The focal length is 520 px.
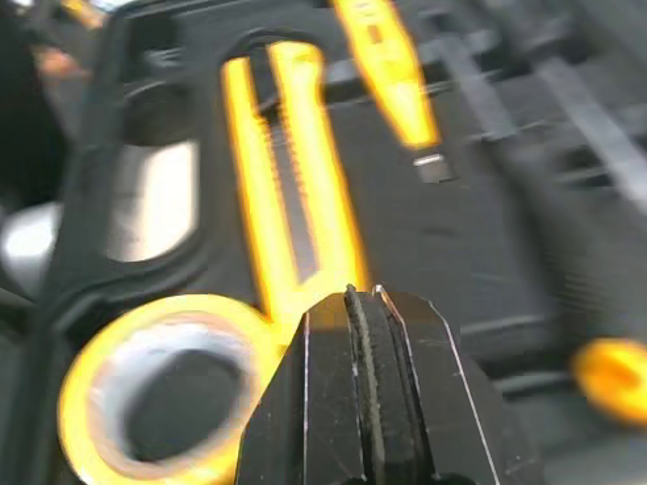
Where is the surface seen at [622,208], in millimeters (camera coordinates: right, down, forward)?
(77, -9, 130)

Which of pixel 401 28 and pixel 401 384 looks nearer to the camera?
pixel 401 384

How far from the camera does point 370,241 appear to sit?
0.456 ft

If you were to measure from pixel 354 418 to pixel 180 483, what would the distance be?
2.19 inches

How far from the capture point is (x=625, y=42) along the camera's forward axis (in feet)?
0.561

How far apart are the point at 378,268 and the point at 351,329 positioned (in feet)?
0.193

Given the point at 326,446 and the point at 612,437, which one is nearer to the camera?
the point at 326,446

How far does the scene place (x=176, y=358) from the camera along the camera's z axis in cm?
12.4

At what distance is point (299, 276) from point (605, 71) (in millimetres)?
123

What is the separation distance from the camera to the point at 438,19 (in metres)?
0.211

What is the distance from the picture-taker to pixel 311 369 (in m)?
0.068

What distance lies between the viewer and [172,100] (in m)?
0.197

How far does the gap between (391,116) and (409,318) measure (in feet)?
0.367

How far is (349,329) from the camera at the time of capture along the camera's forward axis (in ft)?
0.246

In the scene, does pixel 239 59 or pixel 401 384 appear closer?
pixel 401 384

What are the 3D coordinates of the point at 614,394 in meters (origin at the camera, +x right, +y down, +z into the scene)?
(0.057, 0.030, 0.099)

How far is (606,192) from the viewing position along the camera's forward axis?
0.135 meters
